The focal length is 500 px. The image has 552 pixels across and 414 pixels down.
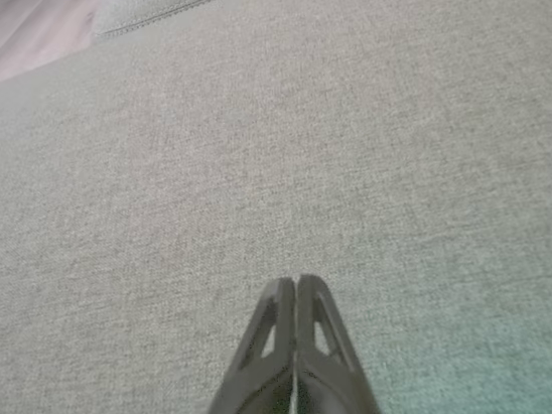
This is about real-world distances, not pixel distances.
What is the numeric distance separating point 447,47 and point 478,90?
0.035 m

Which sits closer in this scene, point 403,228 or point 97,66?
point 403,228

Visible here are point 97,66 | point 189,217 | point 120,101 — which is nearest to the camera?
point 189,217

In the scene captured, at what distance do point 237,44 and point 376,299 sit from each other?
18.5 cm

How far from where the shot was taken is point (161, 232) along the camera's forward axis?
180mm

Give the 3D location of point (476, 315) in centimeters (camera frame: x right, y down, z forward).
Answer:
(5.2, 2.8, 12.4)

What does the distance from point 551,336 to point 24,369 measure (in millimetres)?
155

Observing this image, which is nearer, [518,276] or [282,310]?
[282,310]

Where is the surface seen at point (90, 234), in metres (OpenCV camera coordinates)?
(-0.072, 0.011, 0.193)

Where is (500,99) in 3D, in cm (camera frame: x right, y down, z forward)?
(7.9, -3.8, 17.7)

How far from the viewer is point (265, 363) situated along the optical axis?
0.257ft

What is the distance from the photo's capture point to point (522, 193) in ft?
0.476

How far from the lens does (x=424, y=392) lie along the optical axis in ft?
0.381

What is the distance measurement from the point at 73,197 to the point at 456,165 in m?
0.154

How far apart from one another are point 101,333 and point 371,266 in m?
0.088

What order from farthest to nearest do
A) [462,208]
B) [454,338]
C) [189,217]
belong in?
[189,217] → [462,208] → [454,338]

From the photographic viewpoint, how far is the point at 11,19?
2.378 meters

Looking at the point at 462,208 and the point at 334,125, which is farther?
the point at 334,125

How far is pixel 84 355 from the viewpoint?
6.07 inches

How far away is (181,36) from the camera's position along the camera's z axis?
12.52 inches

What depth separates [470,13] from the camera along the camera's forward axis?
0.224 meters

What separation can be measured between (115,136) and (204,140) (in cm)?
5.4

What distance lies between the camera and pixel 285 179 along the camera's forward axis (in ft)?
0.590
